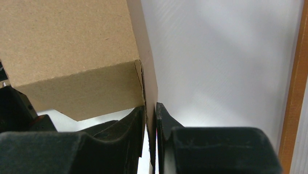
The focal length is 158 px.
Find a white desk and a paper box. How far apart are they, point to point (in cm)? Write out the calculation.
White desk: at (218, 65), depth ≈ 25.8 cm
Paper box: at (69, 43), depth ≈ 8.8 cm
Gap across the image ≈ 15.0 cm
Depth gap = 25.8 - 8.8 = 17.0 cm
Straight-line distance = sqrt(gap across the image^2 + depth gap^2) = sqrt(15.0^2 + 17.0^2) = 22.7 cm
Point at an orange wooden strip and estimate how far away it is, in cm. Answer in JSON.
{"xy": [296, 90], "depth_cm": 25.9}
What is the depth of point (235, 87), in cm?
26.8
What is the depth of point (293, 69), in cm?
25.7
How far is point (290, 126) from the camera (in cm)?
27.2
